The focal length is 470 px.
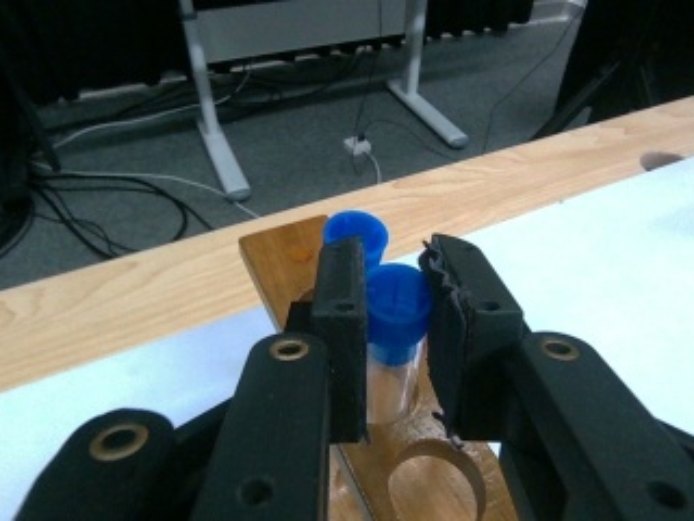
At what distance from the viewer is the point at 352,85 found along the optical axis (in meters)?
1.86

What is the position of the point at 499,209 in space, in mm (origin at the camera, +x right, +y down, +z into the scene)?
(116, -38, 354)

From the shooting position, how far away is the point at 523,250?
29.2 centimetres

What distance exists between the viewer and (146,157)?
1.48m

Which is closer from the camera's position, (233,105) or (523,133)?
(523,133)

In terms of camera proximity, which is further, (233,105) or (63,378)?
(233,105)

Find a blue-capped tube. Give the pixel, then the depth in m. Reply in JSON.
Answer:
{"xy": [395, 326], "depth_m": 0.089}

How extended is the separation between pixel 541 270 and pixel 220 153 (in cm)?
130.4

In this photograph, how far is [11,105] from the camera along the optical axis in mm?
1242

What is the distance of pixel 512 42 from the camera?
2228 millimetres

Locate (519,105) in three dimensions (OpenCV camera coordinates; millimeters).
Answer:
(646, -580, 1748)

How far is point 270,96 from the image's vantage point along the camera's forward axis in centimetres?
176.1

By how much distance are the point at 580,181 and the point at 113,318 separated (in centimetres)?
35.9

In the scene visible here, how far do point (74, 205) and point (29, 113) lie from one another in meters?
0.26

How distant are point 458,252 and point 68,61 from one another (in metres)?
1.98

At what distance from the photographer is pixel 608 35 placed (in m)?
1.27

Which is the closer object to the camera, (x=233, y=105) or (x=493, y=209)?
(x=493, y=209)

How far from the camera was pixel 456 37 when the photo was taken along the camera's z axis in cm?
223.9
